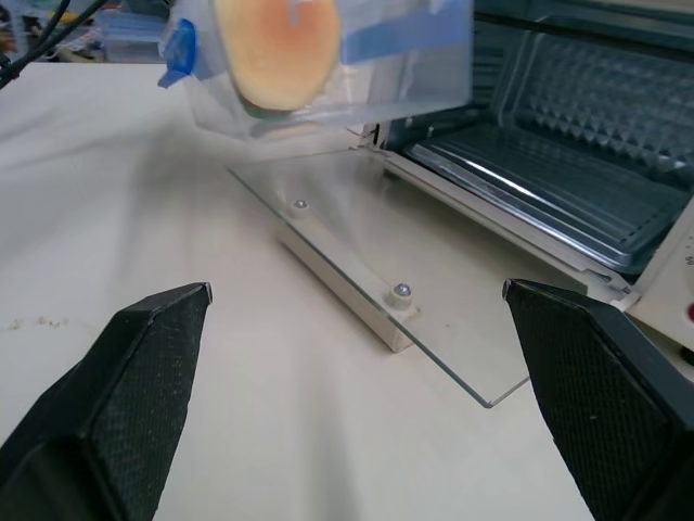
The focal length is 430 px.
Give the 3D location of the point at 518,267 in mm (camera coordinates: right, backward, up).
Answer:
(128, -308, -6)

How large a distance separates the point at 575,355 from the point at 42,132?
1.596ft

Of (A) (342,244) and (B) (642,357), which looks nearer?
(B) (642,357)

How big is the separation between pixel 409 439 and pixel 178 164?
319mm

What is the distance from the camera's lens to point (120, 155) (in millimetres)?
392

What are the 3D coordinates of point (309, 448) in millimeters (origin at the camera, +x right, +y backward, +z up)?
(-13, -181, -80)

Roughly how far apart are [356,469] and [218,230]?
200 millimetres

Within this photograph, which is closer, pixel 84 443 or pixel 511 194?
pixel 84 443

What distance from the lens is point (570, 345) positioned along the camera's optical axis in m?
0.075

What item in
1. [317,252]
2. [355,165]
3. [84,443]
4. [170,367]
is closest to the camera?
[84,443]

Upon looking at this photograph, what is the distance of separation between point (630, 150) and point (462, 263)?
255mm

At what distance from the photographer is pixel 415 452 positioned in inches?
7.22

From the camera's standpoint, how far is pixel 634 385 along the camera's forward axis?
6.1cm

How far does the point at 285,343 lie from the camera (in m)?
0.230

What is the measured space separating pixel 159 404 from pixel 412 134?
15.19 inches

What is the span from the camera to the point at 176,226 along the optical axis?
313mm

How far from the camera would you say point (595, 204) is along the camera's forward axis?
0.351 m

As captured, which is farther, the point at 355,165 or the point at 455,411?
the point at 355,165

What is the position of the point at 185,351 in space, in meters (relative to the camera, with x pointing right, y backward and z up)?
(-0.031, -0.086, -0.018)

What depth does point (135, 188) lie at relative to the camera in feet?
1.146

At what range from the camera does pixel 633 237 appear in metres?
0.307

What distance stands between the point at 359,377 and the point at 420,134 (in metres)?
0.284

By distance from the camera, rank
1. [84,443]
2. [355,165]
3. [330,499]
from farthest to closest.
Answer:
1. [355,165]
2. [330,499]
3. [84,443]
